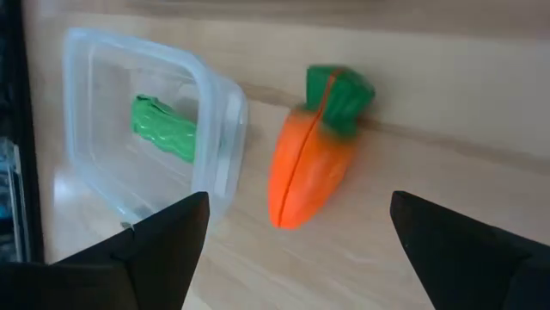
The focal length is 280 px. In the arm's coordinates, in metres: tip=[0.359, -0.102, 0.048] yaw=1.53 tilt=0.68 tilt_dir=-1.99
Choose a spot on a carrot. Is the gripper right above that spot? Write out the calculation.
Carrot: pixel (311, 168)
Spot straight below the gripper: (334, 192)
Error right in the picture ~ -0.007 m
Error up in the picture ~ 0.013 m
Picture right, in the arm's axes = (cos(yaw), sin(yaw)) = (cos(1.53), sin(1.53)) = (0.041, 0.999)
Picture up, in the arm's axes = (-sin(yaw), cos(yaw)) = (-0.999, 0.041)
Move = error right * picture right + error up * picture up = -0.007 * (0.041, 0.999) + 0.013 * (-0.999, 0.041) = (-0.013, -0.006) m
Target = tip + move = (0.359, -0.102) + (-0.013, -0.006) = (0.346, -0.108) m
Distance to move = sqrt((-0.013)**2 + (-0.006)**2) = 0.014 m
Lined up (within 0.02 m)? 0.014 < 0.02, so yes
